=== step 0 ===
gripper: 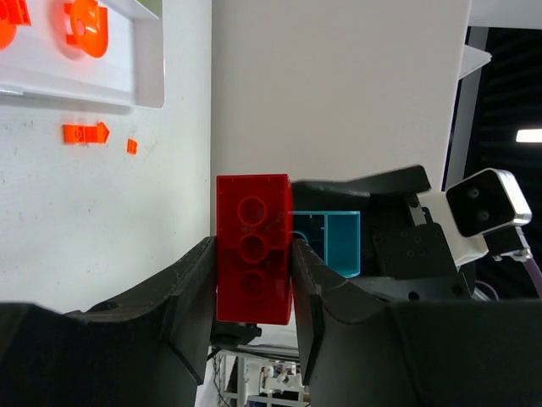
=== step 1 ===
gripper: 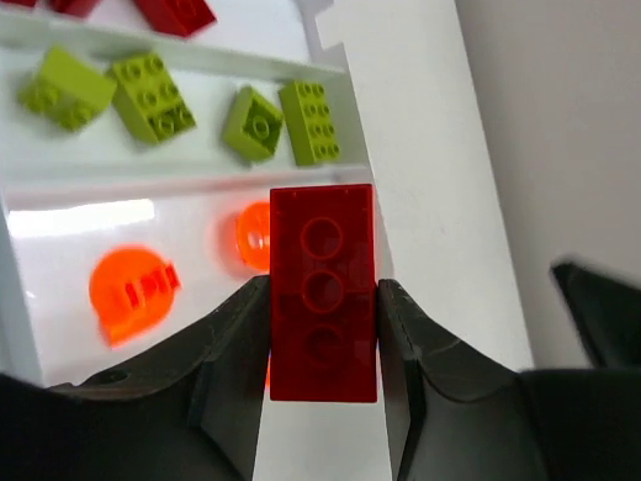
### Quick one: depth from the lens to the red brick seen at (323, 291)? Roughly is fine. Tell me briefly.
Close to 6 in.

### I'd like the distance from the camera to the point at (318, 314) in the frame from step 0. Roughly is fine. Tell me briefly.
Somewhere near 3 in.

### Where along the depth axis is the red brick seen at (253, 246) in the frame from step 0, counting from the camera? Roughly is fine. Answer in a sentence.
The red brick seen at (253, 246) in the frame from step 0 sits about 6 in away.

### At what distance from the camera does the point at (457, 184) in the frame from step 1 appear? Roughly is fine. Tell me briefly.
Close to 23 in.

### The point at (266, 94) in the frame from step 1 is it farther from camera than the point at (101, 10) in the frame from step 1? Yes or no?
yes

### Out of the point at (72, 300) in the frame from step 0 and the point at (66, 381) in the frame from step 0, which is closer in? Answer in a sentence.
Pretty sure it's the point at (66, 381) in the frame from step 0.

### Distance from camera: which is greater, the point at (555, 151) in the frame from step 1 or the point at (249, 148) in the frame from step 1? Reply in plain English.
The point at (555, 151) in the frame from step 1, by depth.

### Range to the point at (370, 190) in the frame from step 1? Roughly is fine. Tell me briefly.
It's about 6 in away.

